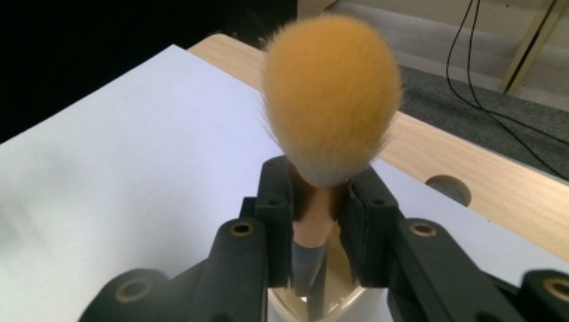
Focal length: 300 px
As for point x=417, y=70 and point x=243, y=251, the farther away is point x=417, y=70.
As for point x=407, y=14 and point x=274, y=183, the farther away is point x=407, y=14.
As for point x=183, y=163 and point x=345, y=218, the farther away is point x=183, y=163.
